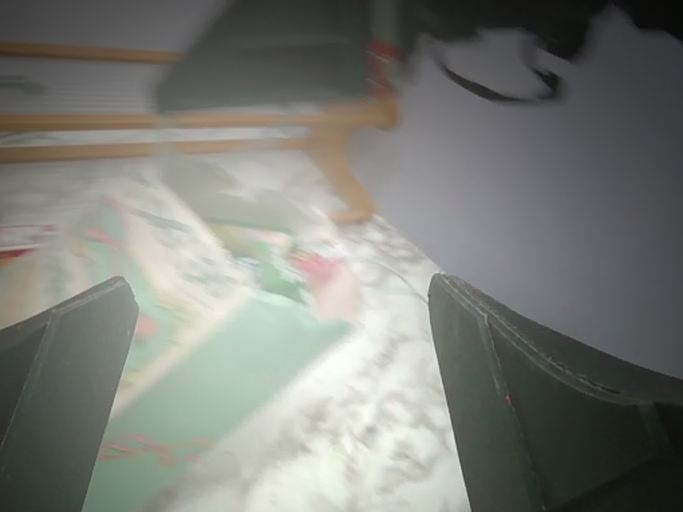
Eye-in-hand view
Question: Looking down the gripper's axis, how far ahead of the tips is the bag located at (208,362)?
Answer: About 3.9 cm

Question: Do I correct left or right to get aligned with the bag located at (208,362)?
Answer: Left

